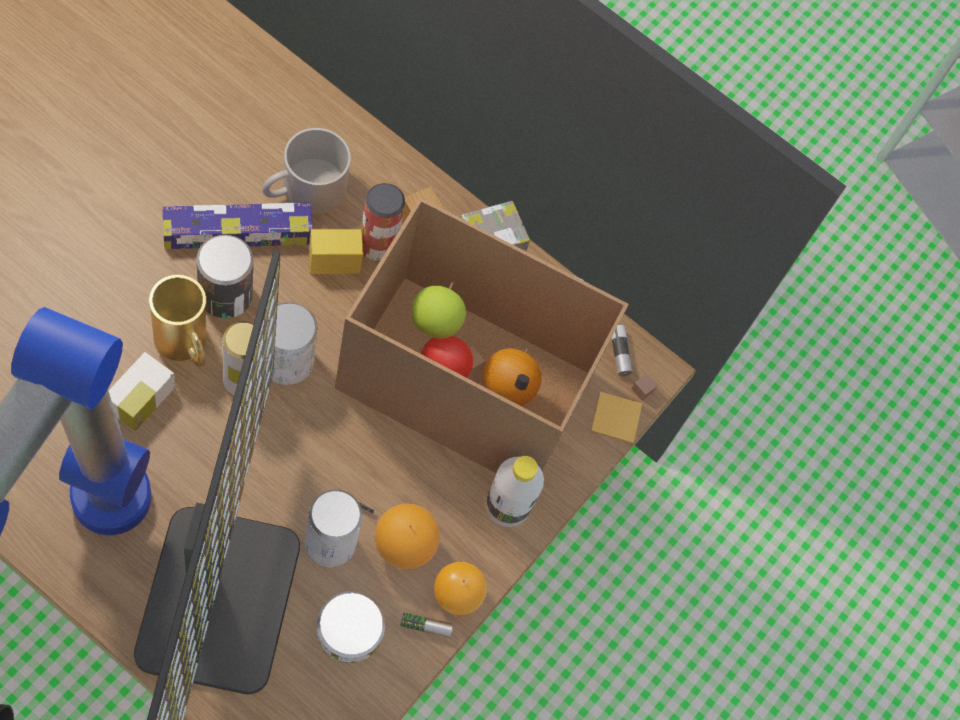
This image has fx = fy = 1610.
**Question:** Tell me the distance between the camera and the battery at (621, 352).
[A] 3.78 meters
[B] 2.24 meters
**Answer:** B

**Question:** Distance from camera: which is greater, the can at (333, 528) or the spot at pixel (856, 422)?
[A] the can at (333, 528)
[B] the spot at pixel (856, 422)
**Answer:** B

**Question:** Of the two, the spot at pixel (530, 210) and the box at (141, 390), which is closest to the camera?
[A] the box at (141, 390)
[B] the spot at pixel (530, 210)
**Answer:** A

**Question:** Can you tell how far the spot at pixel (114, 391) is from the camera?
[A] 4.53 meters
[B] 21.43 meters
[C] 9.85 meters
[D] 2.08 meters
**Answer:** D

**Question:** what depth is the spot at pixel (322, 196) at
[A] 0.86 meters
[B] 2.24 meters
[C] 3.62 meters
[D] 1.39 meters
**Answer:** B

